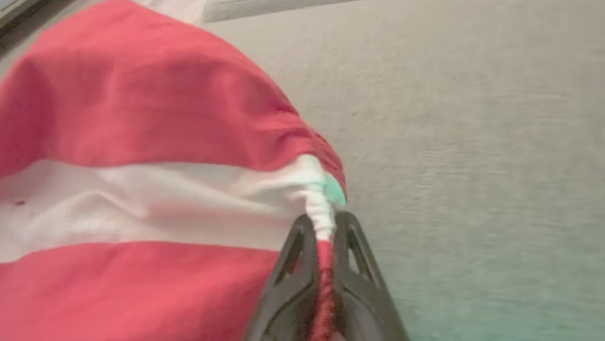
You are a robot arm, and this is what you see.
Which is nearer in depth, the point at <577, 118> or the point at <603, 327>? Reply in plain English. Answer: The nearer to the camera, of the point at <577, 118> and the point at <603, 327>, is the point at <603, 327>.
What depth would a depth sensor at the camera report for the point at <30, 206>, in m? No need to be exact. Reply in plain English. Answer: Relative to the camera, the point at <30, 206> sits at a depth of 0.17 m.
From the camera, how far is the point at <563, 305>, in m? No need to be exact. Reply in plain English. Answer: From the lens, the point at <563, 305> is about 0.12 m away.
